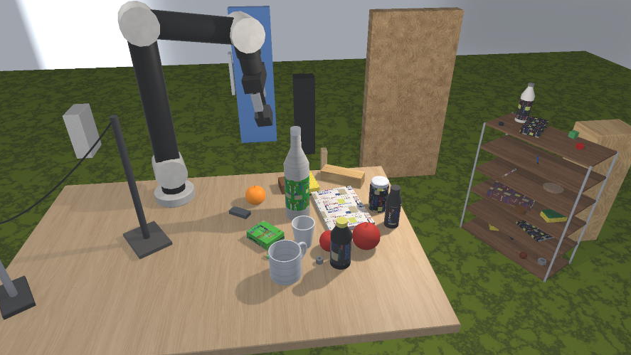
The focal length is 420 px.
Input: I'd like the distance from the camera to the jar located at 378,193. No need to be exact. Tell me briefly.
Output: Estimated at 1292 millimetres.
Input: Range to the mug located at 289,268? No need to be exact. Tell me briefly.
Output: 1047 millimetres or so.
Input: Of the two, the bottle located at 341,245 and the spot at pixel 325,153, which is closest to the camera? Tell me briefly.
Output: It looks like the bottle located at 341,245 is nearer.
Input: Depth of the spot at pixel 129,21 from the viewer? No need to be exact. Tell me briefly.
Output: It's roughly 1058 millimetres from the lens.
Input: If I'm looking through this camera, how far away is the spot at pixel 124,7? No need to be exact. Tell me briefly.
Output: Roughly 1090 millimetres from the viewpoint.
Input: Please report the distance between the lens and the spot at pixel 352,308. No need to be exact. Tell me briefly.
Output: Close to 1012 millimetres.
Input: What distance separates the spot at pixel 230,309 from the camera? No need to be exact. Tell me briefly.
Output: The spot at pixel 230,309 sits about 1011 millimetres away.
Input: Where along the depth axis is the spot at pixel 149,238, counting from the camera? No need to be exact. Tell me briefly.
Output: About 1209 millimetres.
